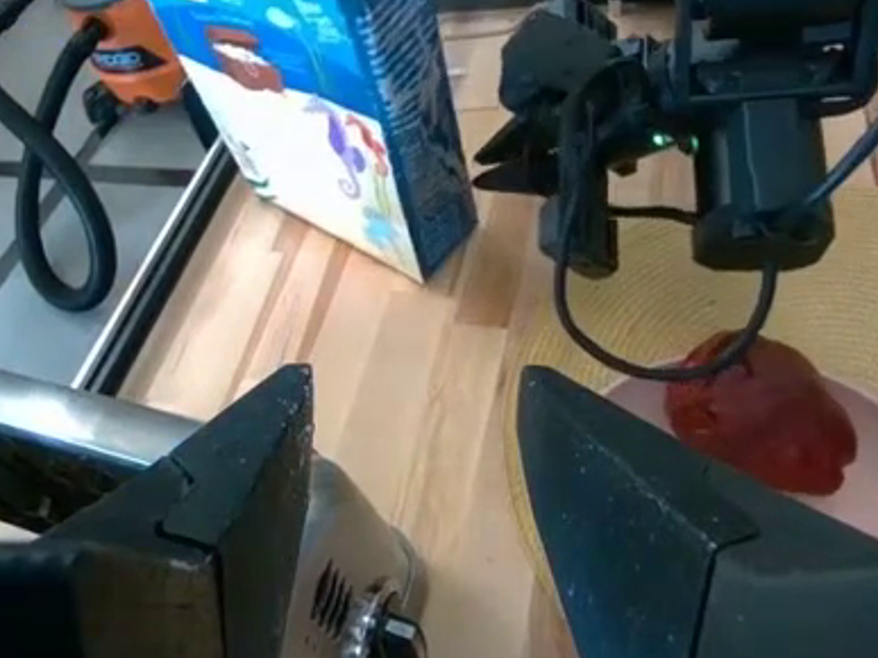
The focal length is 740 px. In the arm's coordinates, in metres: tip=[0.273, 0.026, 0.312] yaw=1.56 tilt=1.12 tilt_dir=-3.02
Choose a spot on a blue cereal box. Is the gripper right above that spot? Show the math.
Blue cereal box: at (298, 51)
Going straight down, the gripper lands: below the image
Offset right in the image: about -0.084 m
Offset up in the image: about 0.342 m
Image right, in the arm's axes = (cos(yaw), sin(yaw)) = (cos(1.56), sin(1.56)) = (0.011, 1.000)
Image up, in the arm's axes = (-sin(yaw), cos(yaw)) = (-1.000, 0.011)
Move = offset right * image right + offset up * image up = -0.084 * (0.011, 1.000) + 0.342 * (-1.000, 0.011) = (-0.343, -0.080) m
Target = tip + move = (0.273, 0.026) + (-0.343, -0.080) = (-0.070, -0.054) m
Length of the move = sqrt((-0.343)^2 + (-0.080)^2) = 0.352 m
Lined up (within 0.02 m)? 0.352 >= 0.02, so no
